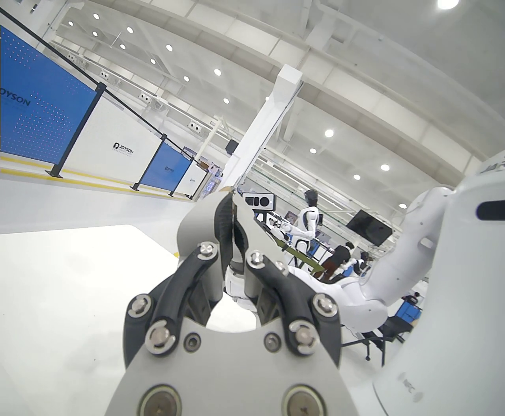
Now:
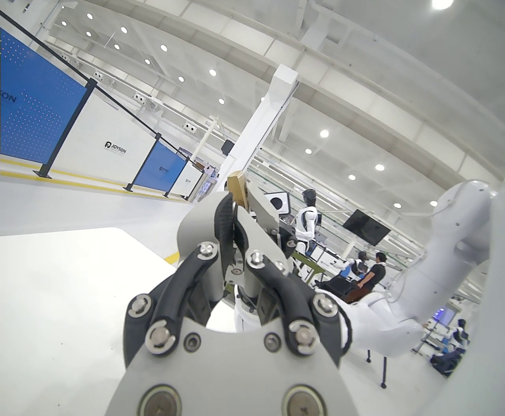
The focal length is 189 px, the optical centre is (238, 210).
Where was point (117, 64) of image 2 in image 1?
[123, 64]
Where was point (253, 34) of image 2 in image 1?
[258, 34]
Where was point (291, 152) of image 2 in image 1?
[296, 152]
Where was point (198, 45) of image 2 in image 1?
[203, 46]
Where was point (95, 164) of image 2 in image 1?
[104, 164]
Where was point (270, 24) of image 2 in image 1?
[275, 24]
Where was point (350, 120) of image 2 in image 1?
[355, 120]
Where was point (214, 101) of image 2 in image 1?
[219, 100]
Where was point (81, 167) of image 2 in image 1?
[91, 167]
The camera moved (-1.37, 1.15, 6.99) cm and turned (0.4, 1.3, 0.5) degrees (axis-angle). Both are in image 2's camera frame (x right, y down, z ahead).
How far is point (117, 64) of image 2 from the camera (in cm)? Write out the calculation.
Same point in image 1: (123, 64)
Lens distortion: too large to triangulate
Depth ≈ 673.0 cm
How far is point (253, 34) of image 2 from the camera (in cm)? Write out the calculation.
Same point in image 1: (258, 34)
Lens distortion: too large to triangulate
Depth ≈ 506.8 cm
